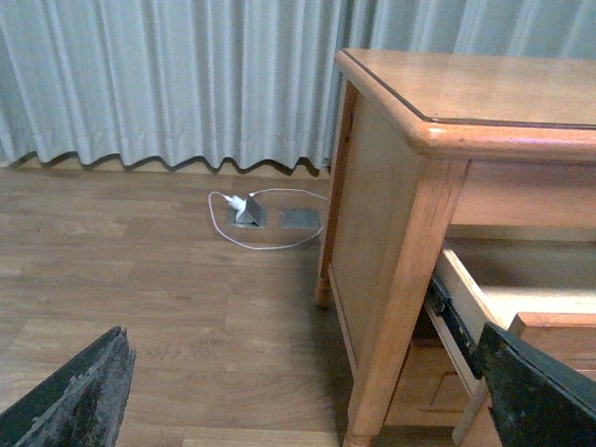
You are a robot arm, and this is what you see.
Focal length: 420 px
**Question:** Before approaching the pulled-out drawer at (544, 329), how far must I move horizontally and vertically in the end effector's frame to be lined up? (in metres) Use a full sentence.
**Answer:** The in-plane displacement from the gripper axis to the pulled-out drawer at (544, 329) amounts to 0.178 meters right and 0.110 meters down.

